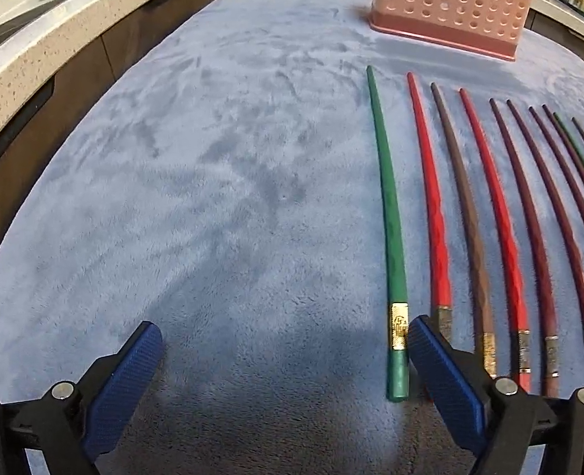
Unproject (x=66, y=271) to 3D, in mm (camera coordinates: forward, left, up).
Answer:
(138, 117, -19)

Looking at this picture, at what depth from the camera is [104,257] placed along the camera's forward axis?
143 millimetres

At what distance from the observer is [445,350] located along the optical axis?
0.296ft

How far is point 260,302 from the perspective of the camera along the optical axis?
0.433ft

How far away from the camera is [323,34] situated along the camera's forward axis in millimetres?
279

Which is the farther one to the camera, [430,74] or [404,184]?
[430,74]

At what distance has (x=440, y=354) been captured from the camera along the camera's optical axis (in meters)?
0.089

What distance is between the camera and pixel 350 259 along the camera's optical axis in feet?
0.467

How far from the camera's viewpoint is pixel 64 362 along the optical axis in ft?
0.371

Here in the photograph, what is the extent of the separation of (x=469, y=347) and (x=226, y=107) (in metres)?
0.202

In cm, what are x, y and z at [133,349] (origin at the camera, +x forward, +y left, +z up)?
(9.3, 5.2, -3.7)

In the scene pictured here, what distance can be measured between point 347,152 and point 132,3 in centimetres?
35.0

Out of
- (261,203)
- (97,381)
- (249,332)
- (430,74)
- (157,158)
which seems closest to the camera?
(97,381)

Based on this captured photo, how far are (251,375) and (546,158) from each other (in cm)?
24.4

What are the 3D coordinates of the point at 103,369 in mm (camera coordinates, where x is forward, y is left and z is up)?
(79, 56, -40)

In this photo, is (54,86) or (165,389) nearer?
(165,389)

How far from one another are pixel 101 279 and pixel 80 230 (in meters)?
0.038

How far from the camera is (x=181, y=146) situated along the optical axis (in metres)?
0.185

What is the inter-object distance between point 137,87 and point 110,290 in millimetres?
185

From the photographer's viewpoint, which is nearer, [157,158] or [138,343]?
[138,343]

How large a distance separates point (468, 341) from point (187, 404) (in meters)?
0.118

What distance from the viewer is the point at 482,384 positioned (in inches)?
2.79

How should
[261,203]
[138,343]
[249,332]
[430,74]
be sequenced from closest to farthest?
[138,343] < [249,332] < [261,203] < [430,74]
